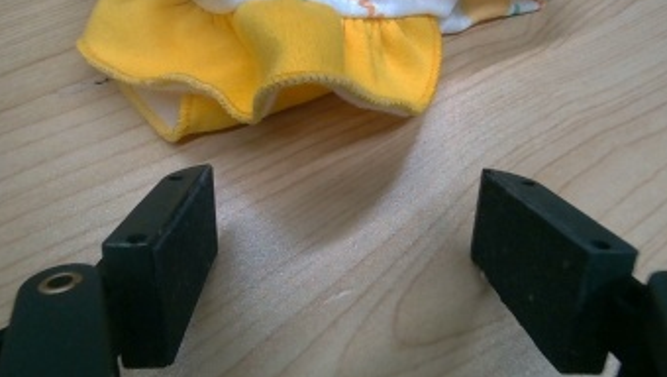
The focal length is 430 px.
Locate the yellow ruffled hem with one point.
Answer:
x=281, y=59
